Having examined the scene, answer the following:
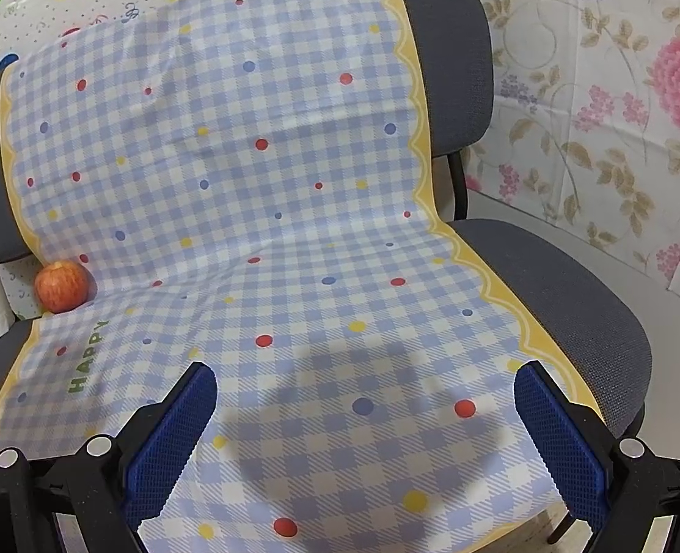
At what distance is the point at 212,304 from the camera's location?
37.4cm

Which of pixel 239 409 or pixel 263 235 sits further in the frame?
pixel 263 235

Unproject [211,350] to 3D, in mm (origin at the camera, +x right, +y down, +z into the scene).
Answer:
(-113, 65, 312)

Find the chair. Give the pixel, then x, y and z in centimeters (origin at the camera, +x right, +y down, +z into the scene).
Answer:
[561, 286], at (21.9, 1.2, 32.9)

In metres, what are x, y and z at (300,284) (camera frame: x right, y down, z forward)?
(-0.041, 0.009, 0.396)

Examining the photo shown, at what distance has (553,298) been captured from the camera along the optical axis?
31.8cm

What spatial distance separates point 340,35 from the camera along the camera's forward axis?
39.2cm

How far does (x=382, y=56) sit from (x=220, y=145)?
8.90 inches

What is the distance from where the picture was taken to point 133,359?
308mm

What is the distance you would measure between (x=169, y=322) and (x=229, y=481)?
0.664 feet

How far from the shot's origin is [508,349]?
0.283m

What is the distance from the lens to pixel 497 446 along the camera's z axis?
21.9cm

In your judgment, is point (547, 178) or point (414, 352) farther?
point (547, 178)

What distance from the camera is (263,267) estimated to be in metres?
0.432

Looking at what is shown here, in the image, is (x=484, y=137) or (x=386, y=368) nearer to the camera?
(x=386, y=368)

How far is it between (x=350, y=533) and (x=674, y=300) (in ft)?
1.645

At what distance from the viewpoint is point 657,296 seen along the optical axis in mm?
392

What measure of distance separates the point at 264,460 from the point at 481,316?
8.61 inches
